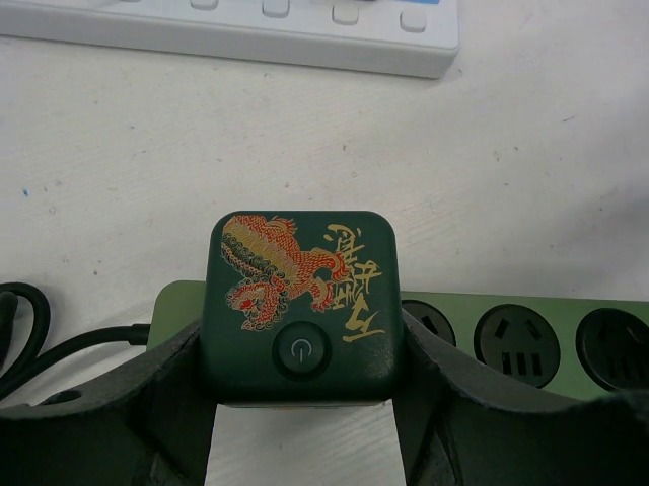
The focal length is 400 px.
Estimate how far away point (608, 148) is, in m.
0.27
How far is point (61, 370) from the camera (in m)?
0.20
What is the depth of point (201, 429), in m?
0.11
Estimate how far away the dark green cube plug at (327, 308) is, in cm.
11.0
